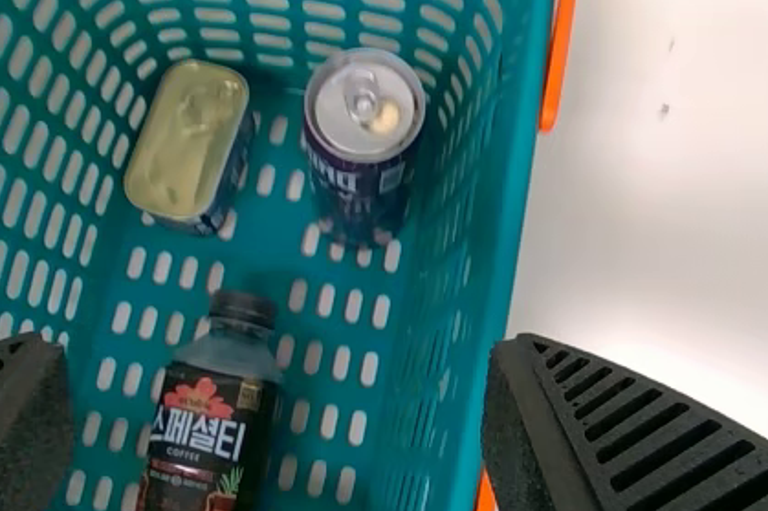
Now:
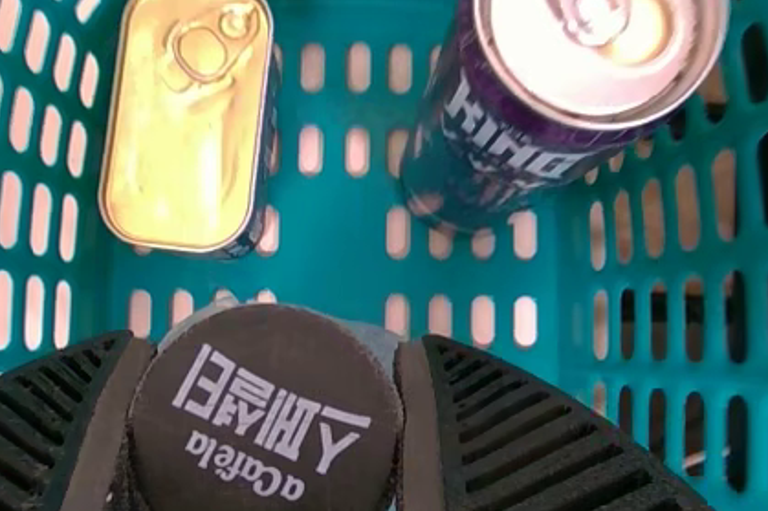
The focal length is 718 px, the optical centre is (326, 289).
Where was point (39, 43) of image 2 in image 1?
[111, 84]
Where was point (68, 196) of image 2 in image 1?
[108, 176]
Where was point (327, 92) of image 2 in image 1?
[284, 146]
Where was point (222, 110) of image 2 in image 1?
[208, 141]
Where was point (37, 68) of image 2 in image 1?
[107, 98]
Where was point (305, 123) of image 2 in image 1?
[266, 163]
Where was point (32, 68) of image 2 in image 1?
[103, 97]
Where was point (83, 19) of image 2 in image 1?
[140, 75]
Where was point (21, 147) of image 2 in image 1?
[87, 139]
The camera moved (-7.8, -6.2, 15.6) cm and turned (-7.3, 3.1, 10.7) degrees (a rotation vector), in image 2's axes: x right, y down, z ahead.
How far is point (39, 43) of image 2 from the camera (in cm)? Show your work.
In image 1: (111, 84)
Lens distortion: small
With the camera's turn undone = (111, 84) rotated by (7.3, -3.1, -10.7) degrees = (12, 27)
Shift in x = 12 - 39 = -27 px
Pixels from centre = 12 - 326 = -314 px
Depth = (focal length × move right - pixels from centre × move ahead) / shift = (718 × (-7.8) - (-314) × 15.6) / (-27) = (-5600.4 - (-4898.4)) / (-27) = -702 / (-27) = 26.0 cm
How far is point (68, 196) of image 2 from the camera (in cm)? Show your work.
In image 1: (108, 176)
Lens distortion: small
With the camera's turn undone = (108, 176) rotated by (7.3, -3.1, -10.7) degrees = (32, 126)
Shift in y = 126 - 196 = -70 px
Pixels from centre = 126 - 289 = -163 px
Depth = (focal length × move down - pixels from centre × move ahead) / shift = (718 × (-6.2) - (-163) × 15.6) / (-70) = (-4451.6 - (-2542.8)) / (-70) = -1908.8 / (-70) = 27.3 cm
